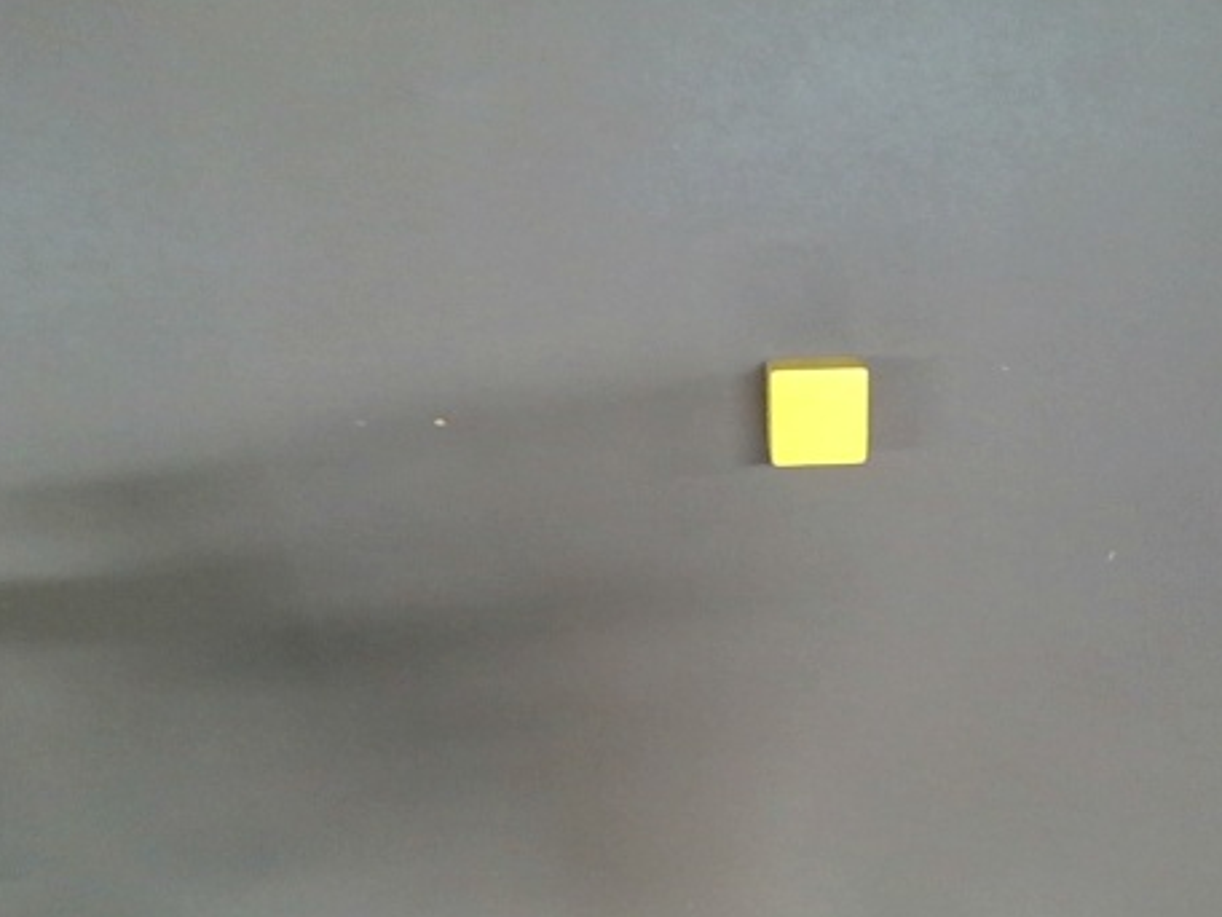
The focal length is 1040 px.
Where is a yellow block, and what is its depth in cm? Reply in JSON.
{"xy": [816, 395], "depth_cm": 52.9}
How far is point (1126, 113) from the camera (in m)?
0.520
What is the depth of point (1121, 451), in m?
0.578
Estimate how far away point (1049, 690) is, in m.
0.628
